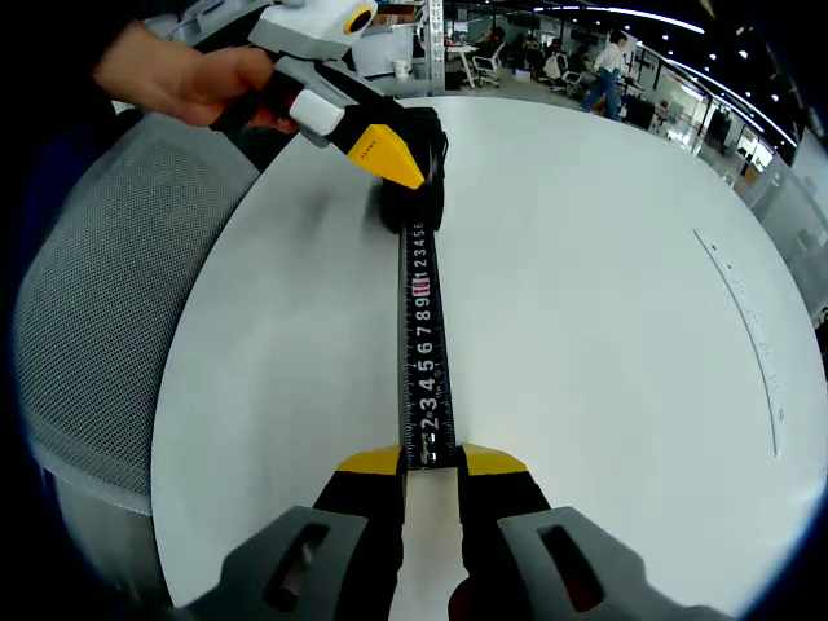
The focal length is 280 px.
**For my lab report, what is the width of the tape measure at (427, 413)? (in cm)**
Maybe 2.3 cm.

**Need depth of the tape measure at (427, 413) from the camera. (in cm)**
It's 12.1 cm away.

